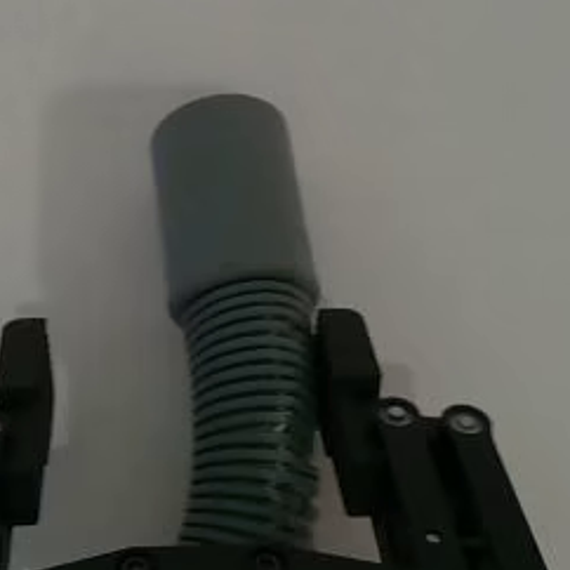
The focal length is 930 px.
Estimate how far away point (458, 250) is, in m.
0.18
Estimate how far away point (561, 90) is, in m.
0.19
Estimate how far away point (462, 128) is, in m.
0.19
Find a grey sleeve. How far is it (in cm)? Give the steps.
Location: (227, 196)
Edge pixels: (158, 210), (298, 191)
Apparent size = √((298 − 158)² + (210 − 191)²) = 141 px
Real size ≈ 2.6 cm
Depth = focal length × real size ÷ apparent size = 930 × 2.6 ÷ 141 = 17.1 cm
